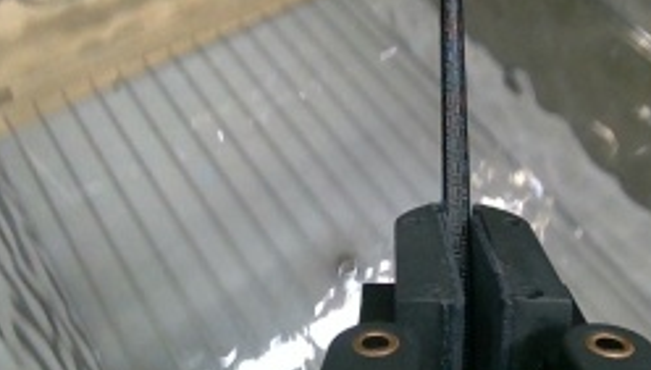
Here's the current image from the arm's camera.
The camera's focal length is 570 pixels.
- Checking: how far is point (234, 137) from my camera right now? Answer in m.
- I'd say 0.214 metres.
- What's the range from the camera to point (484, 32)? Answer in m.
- It's about 0.191 metres away.
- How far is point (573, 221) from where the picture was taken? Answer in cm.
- Somewhere near 18.7 centimetres.
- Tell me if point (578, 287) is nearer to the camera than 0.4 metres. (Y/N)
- Y.
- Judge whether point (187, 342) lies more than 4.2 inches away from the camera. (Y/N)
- Y.
